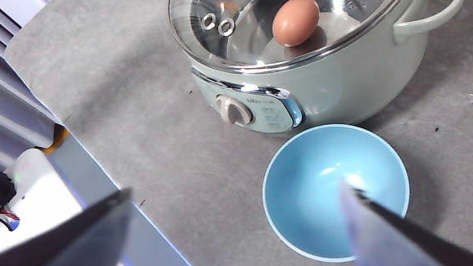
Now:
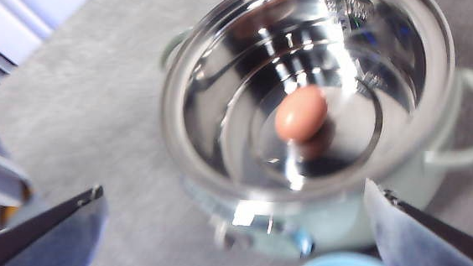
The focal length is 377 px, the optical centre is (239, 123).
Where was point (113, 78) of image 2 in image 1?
[126, 19]
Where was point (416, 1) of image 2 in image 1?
out of view
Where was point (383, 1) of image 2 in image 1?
out of view
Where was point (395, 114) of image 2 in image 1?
hidden
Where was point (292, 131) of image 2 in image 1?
[287, 33]
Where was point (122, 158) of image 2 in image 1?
[135, 83]
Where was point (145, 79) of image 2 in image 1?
[155, 18]
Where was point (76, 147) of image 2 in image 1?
[93, 78]
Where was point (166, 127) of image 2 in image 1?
[179, 25]
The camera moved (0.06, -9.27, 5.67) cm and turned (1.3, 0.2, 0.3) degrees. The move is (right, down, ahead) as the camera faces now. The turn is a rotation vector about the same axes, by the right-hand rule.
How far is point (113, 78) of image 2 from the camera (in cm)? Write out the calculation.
Match in image 1: (126, 19)
Lens distortion: small
Without the rotation = (126, 19) rotated by (-1.3, -0.2, -0.3) degrees = (125, 29)
Parallax in y = 29 − 78 = -49 px
Pixels from centre = 29 − 123 = -94 px
Depth = (focal length × move down − pixels from centre × move ahead) / parallax = (377 × (-9.27) − (-94) × 5.67) / (-49) = (-3494.79 − (-532.98)) / (-49) = -2961.81 / (-49) = 60.4 cm
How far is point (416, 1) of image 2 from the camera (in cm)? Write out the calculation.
Match in image 1: out of view, so can't triangulate
Estimated depth ≈ 28.7 cm
